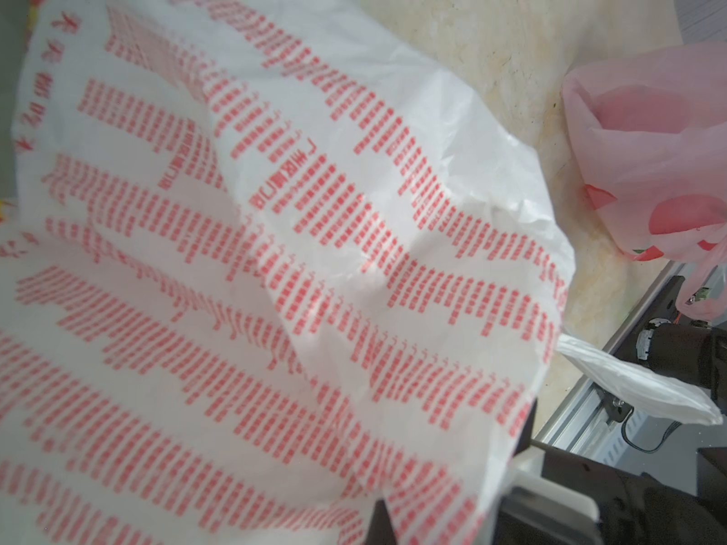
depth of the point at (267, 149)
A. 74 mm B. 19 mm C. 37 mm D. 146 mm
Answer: A.
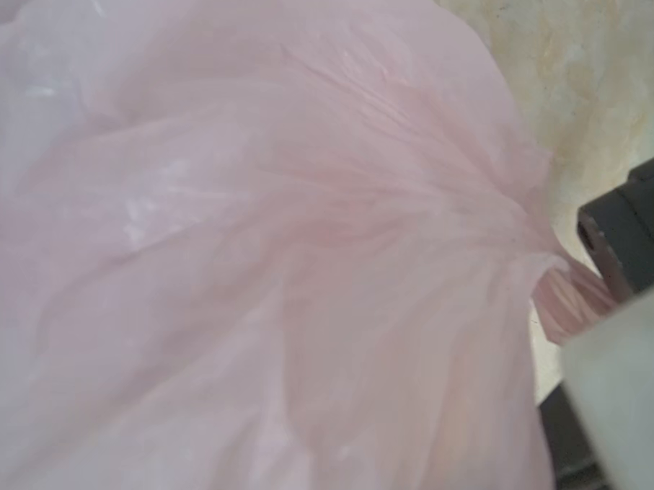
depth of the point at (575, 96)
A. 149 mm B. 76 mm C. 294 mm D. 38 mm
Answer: C.
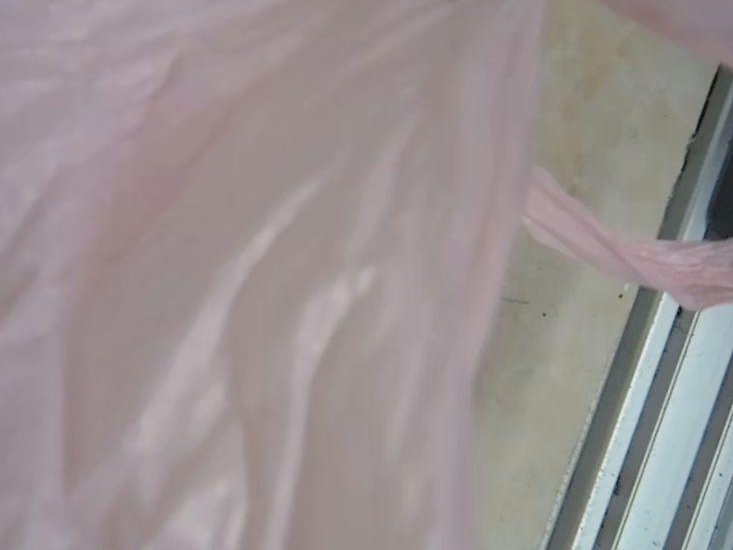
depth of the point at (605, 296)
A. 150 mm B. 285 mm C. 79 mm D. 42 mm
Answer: B.
